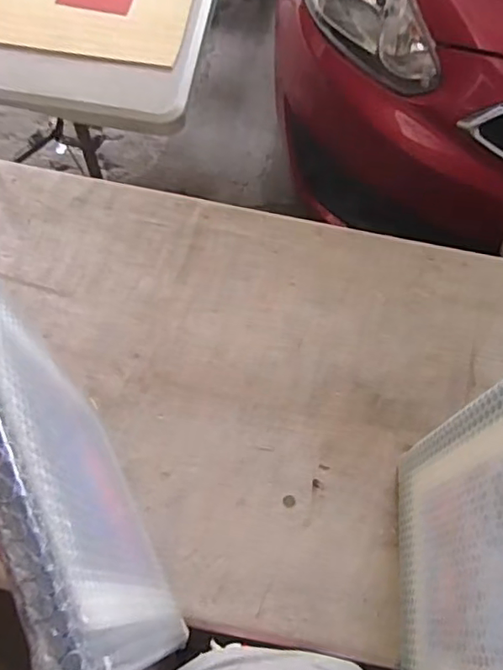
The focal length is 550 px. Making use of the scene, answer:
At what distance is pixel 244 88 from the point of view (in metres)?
2.152

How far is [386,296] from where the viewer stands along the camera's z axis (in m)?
0.838

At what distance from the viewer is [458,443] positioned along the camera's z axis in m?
0.541

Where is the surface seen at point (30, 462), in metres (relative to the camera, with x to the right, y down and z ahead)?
(-0.127, 0.075, 0.322)

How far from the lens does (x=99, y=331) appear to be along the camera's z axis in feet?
2.668

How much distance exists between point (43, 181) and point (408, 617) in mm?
836

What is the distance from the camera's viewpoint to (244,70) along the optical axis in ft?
7.397

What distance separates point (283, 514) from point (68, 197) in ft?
1.989

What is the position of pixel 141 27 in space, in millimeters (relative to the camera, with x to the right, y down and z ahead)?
(-211, -598, 1138)

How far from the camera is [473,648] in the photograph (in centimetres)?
46.1

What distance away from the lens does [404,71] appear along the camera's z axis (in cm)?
112.7

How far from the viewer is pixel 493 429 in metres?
0.474

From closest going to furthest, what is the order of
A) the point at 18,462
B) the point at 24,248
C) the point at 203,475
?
the point at 18,462, the point at 203,475, the point at 24,248

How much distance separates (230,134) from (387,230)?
0.792m

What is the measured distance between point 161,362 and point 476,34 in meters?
0.927

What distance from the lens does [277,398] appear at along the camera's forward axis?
0.756 m

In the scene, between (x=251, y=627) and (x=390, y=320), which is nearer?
(x=251, y=627)

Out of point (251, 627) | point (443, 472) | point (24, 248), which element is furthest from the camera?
point (24, 248)

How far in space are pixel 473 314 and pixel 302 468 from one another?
1.163 feet

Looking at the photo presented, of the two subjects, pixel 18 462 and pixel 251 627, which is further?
pixel 251 627

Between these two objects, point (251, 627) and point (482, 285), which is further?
point (482, 285)

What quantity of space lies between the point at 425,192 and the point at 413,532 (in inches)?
40.93

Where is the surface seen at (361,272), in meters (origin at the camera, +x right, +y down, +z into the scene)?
(0.174, -0.096, 0.864)
